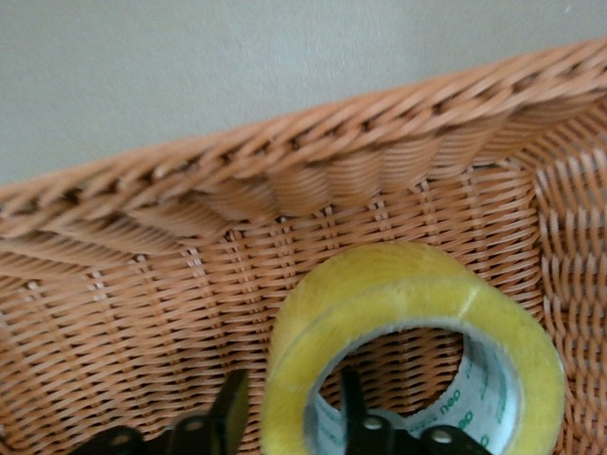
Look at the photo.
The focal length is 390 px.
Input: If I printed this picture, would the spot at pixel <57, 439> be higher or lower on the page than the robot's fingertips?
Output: Lower.
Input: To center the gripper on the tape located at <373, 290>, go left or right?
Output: Right.
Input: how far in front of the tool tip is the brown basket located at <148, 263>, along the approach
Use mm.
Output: 11 mm.
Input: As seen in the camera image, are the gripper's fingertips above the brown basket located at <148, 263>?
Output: No.
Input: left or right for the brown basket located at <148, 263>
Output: Left.
